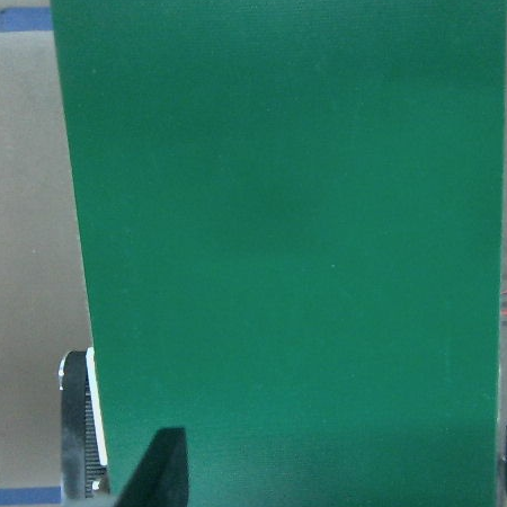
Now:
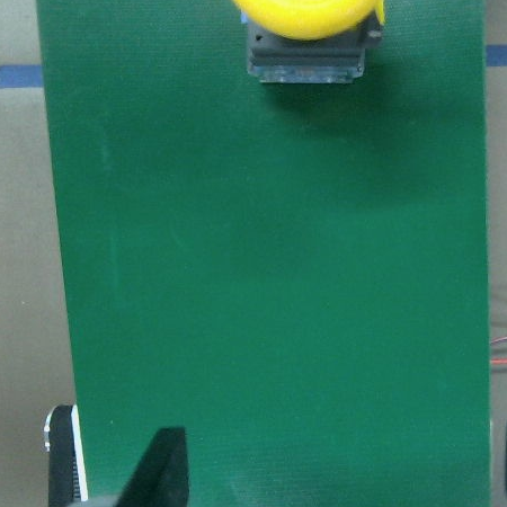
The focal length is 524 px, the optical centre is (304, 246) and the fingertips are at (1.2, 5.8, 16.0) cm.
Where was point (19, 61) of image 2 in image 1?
[25, 3]
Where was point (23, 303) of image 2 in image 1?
[33, 251]
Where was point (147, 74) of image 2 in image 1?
[159, 16]
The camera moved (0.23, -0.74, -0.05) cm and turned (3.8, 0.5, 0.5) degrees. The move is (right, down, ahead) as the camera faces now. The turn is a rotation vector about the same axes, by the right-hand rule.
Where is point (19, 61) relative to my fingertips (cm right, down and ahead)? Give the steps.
In image 1: (25, 3)
Lens distortion: small
Corrected for the turn = (25, 3) rotated by (-3.8, -0.5, -0.5) degrees = (25, 45)
Disparity in y = 45 − 61 = -16 px
Pixels from centre = 45 − 246 = -201 px
Depth = (focal length × move down − pixels from centre × move ahead) ÷ disparity = (524 × (-0.74) − (-201) × (-0.05)) ÷ (-16) = (-387.76 − 10.05) ÷ (-16) = -397.81 ÷ (-16) = 24.9 cm
Right of the camera = (x − centre x) × depth ÷ focal length = (19 − 304) × 24.9 ÷ 524 = -13.5 cm
Down from the camera = (y − centre y) × depth ÷ focal length = (61 − 246) × 24.9 ÷ 524 = -8.8 cm
From the fingertips = (right, down, depth) − fingertips = (-13.5, -8.8, 24.9) − (1.2, 5.8, 16.0) = (-14.7, -14.6, 8.9) cm
If I closed now, would that point be between the fingertips? no
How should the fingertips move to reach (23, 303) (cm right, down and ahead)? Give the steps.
In image 1: (33, 251)
Lens distortion: small
Corrected for the turn = (33, 251) rotated by (-3.8, -0.5, -0.5) degrees = (27, 288)
Disparity in y = 288 − 303 = -15 px
Pixels from centre = 288 − 246 = 42 px
Depth = (focal length × move down − pixels from centre × move ahead) ÷ disparity = (524 × (-0.74) − 42 × (-0.05)) ÷ (-15) = (-387.76 − (-2.1)) ÷ (-15) = -385.66 ÷ (-15) = 25.7 cm
Right of the camera = (x − centre x) × depth ÷ focal length = (23 − 304) × 25.7 ÷ 524 = -13.8 cm
Down from the camera = (y − centre y) × depth ÷ focal length = (303 − 246) × 25.7 ÷ 524 = 2.8 cm
From the fingertips = (right, down, depth) − fingertips = (-13.8, 2.8, 25.7) − (1.2, 5.8, 16.0) = (-15.0, -3.0, 9.7) cm
If I closed now, would that point be between the fingertips? no
